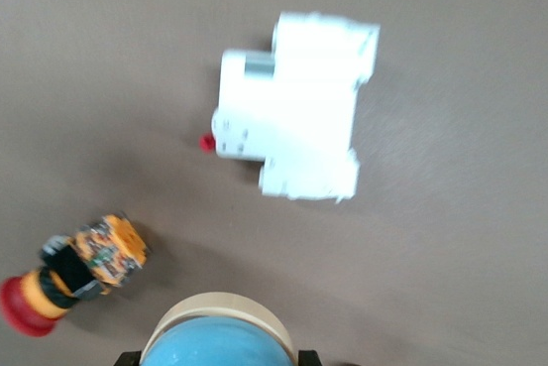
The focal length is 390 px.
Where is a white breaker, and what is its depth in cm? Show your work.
Location: (284, 113)
Edge pixels: (278, 194), (304, 14)
Size in the image = sqrt((304 - 278)^2 + (194 - 14)^2) = 182 px
True size: about 7.8 cm
Distance = focal length * true size / size in the image = 390 * 7.8 / 182 = 16.7 cm
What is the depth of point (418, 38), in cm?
19.1
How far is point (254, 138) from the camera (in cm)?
17.3
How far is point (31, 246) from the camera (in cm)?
22.8
